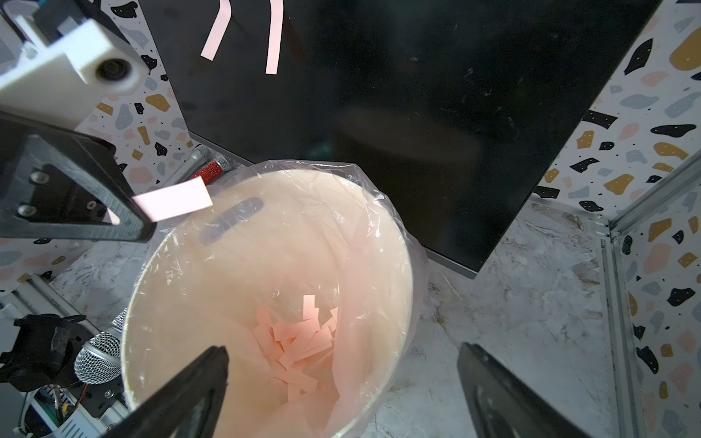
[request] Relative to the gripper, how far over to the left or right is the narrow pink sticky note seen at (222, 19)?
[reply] It's 15.8 centimetres to the left.
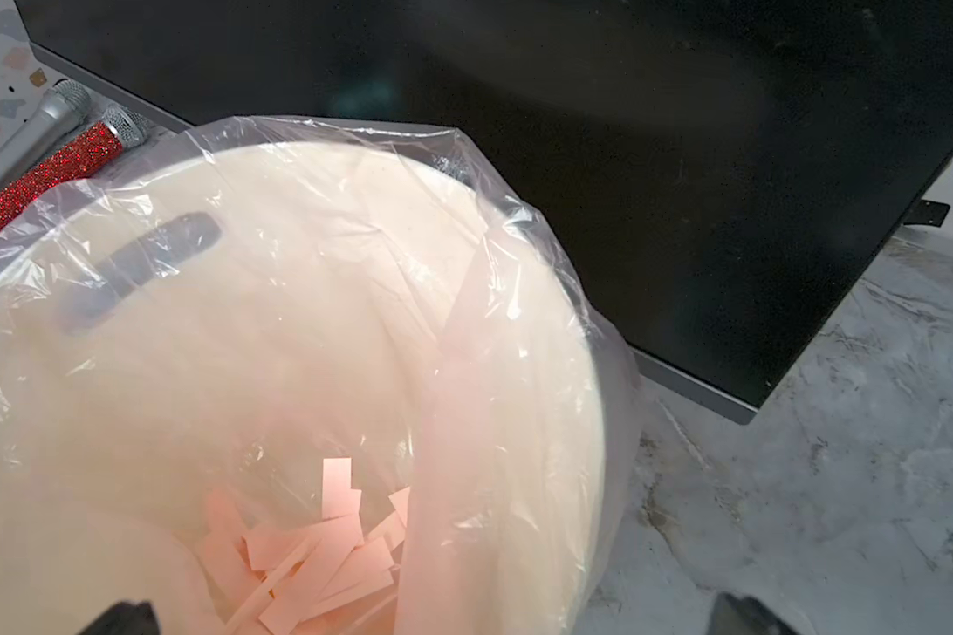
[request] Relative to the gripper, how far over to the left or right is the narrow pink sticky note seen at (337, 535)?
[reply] It's 6.9 centimetres to the left.
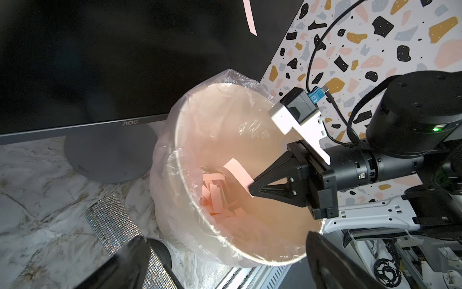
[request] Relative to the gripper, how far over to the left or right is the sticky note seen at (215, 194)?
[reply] It's 3.1 centimetres to the left.
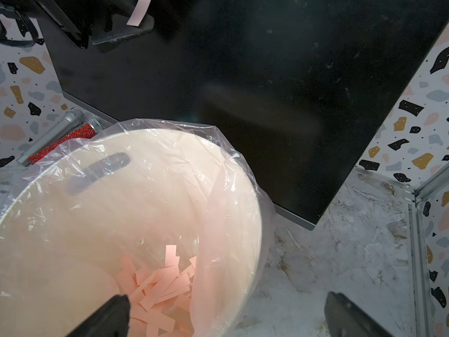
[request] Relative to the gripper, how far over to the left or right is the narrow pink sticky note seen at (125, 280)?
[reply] It's 17.1 centimetres to the left.
